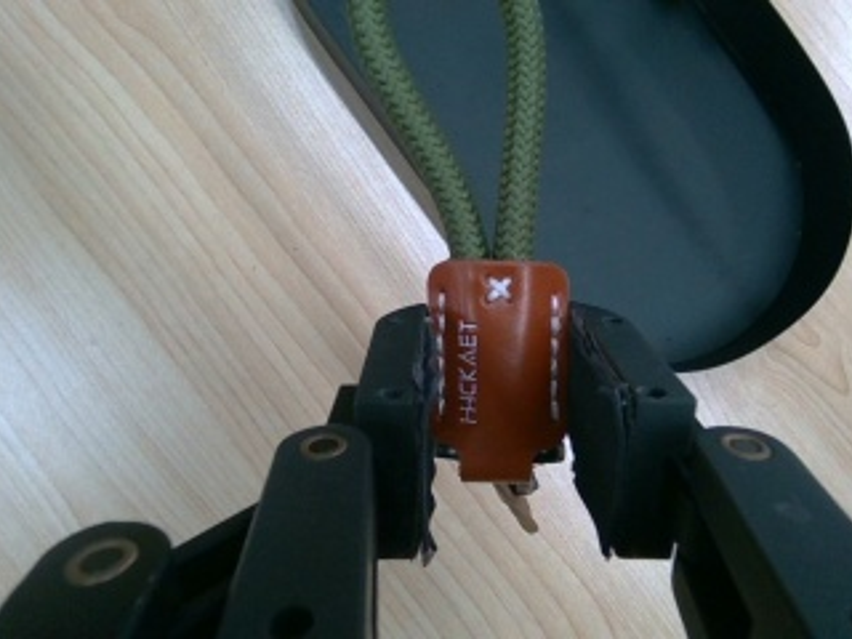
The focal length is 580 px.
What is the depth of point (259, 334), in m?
0.24
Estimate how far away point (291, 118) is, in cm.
24.7
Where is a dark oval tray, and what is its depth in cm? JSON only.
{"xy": [698, 193], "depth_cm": 25.8}
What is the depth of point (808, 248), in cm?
25.3
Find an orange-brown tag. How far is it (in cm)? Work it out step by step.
Position in the image: (499, 299)
Endpoints: (499, 262), (499, 480)
Size in pixels = 480 − 262 = 218 px
Actual size ≈ 3.6 cm
Depth = focal length × actual size / size in pixels = 580 × 3.6 / 218 = 9.6 cm
